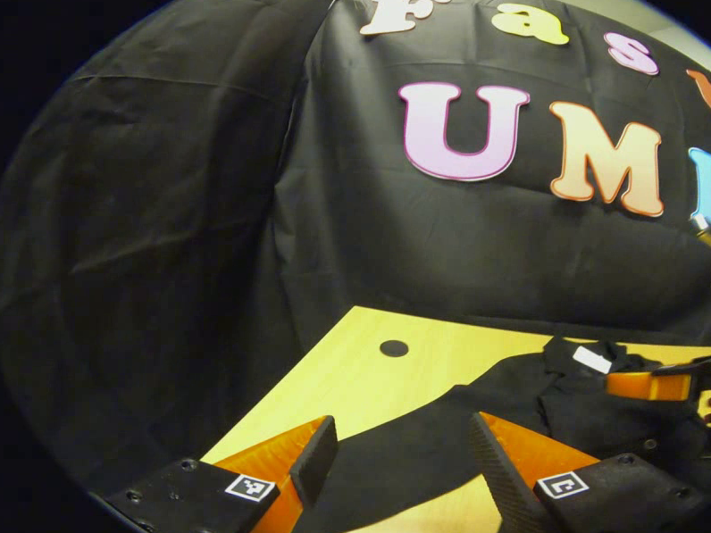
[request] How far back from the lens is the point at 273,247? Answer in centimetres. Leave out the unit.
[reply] 86.3
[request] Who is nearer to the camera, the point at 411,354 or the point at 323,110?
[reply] point at 411,354
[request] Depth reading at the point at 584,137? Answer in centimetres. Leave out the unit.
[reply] 47.6
